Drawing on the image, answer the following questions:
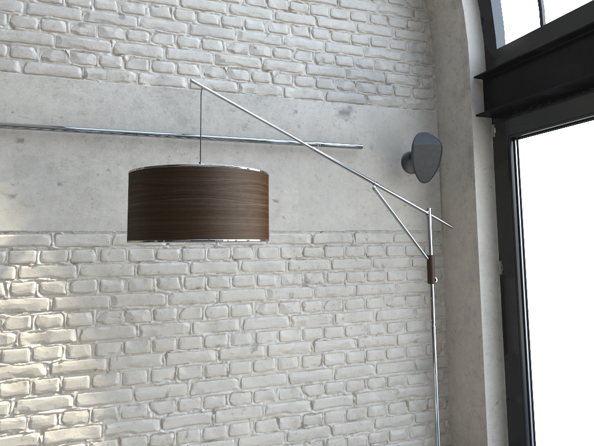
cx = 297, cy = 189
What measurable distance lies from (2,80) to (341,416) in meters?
2.54

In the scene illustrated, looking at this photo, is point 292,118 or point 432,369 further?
point 292,118

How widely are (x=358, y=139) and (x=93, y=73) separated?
5.07 feet

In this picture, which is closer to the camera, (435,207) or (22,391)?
(22,391)

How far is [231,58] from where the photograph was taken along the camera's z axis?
116 inches

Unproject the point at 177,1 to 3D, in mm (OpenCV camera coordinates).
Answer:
(-666, -1050, 2867)

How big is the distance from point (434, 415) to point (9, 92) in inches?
108

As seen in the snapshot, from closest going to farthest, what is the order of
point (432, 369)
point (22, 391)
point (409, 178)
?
1. point (22, 391)
2. point (432, 369)
3. point (409, 178)

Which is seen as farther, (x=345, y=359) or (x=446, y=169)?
(x=446, y=169)

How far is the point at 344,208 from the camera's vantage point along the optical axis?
308 cm

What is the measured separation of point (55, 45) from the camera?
263 cm

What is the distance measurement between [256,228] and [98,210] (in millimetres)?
1101

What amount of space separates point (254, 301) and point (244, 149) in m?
0.85

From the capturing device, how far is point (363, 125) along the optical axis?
318 cm

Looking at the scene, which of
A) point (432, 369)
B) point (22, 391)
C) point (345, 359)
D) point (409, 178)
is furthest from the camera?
point (409, 178)

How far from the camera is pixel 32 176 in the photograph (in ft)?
8.29

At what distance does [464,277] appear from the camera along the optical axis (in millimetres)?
3076

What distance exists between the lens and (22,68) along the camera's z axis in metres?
2.57

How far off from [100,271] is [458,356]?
6.98 feet

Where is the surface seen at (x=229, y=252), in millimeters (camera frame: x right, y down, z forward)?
(-371, 344, 2818)

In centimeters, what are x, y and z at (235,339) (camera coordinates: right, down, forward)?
(-33, 81, 278)

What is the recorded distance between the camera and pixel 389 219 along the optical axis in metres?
3.18

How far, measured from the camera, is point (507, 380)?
2.92m
